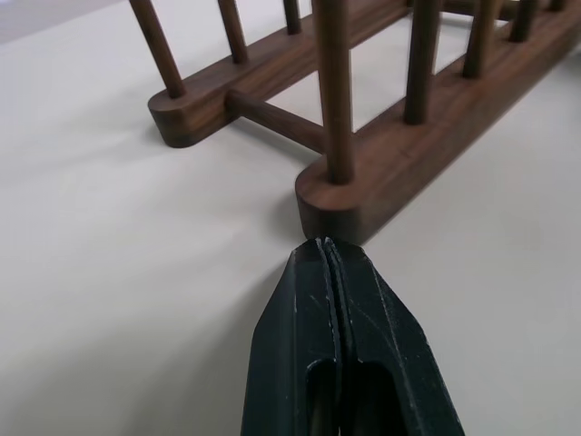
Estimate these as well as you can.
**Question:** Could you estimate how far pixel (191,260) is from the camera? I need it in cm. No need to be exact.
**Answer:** 12 cm.

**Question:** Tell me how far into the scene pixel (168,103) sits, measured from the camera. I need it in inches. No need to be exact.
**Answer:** 7 in.

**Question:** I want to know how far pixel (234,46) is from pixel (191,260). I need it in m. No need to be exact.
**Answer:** 0.12 m.

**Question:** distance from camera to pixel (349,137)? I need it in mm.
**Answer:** 97 mm.

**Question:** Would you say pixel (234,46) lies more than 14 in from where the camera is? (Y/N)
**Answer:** N.

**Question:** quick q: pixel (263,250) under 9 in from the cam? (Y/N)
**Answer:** Y.

